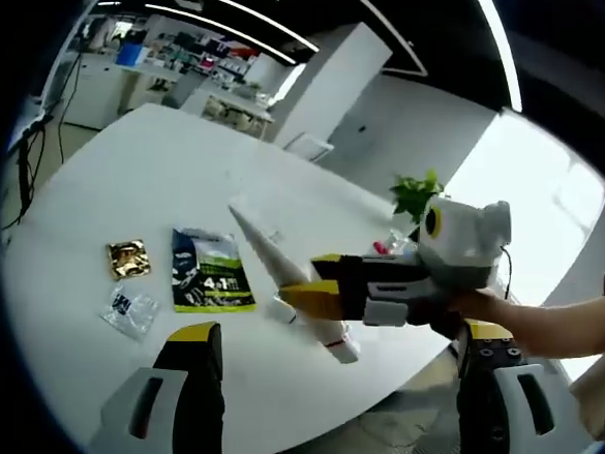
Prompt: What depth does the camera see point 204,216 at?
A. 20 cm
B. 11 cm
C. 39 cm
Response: C

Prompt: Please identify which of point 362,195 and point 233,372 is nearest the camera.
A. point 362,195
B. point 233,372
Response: B

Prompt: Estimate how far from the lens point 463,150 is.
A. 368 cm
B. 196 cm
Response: B

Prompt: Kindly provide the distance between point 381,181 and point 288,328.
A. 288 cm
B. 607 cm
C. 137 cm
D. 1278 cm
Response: A

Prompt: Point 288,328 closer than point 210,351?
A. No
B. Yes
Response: A

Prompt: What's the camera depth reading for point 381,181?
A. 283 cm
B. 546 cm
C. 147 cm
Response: A

